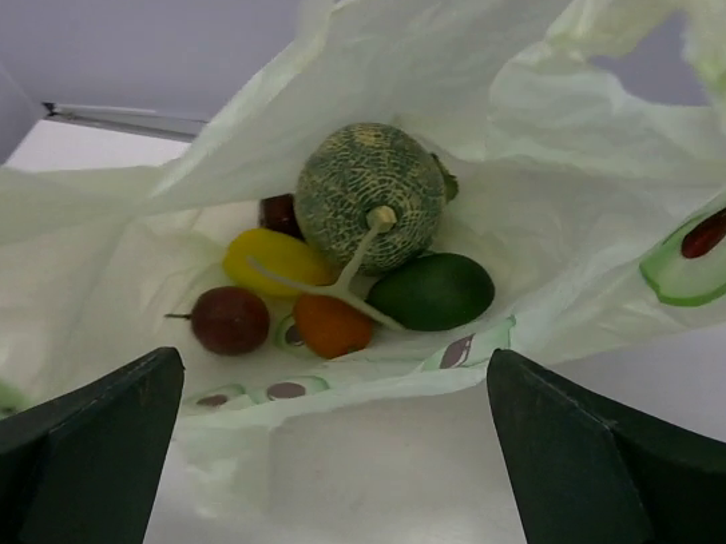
The z-distance from the camera to the netted green melon at x=371, y=198 is 33.6 cm.
Pixel x=63, y=106 lies at roughly 67.7 cm from the camera.
The distance between the lens and pixel x=638, y=532 is 7.5 cm.
Looking through the camera, pixel x=72, y=3 is about 52.6 cm away.
Of pixel x=38, y=481 and pixel x=436, y=537, the shallower in depth is pixel x=38, y=481.
Judging by eye, pixel x=657, y=451 is 7.6 cm from the camera.
The distance from the camera to pixel x=312, y=464 is 38.7 cm.
